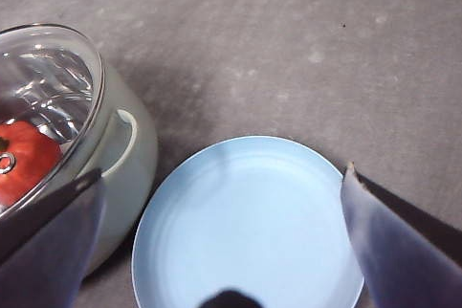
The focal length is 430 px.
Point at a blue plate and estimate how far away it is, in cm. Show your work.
Position in the image: (245, 219)
Opposite edges: (247, 137), (247, 296)
Span in pixels = 296 - 137 = 159 px
Physical span ≈ 14.0 cm
Depth = focal length · physical span / span in pixels = 430 · 14.0 / 159 = 37.9 cm
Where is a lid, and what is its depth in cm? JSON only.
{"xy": [28, 82], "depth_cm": 47.1}
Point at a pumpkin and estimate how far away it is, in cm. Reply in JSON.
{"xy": [11, 159], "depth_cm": 38.0}
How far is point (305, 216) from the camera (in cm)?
37.8
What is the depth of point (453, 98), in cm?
40.8
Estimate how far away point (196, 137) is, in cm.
47.0
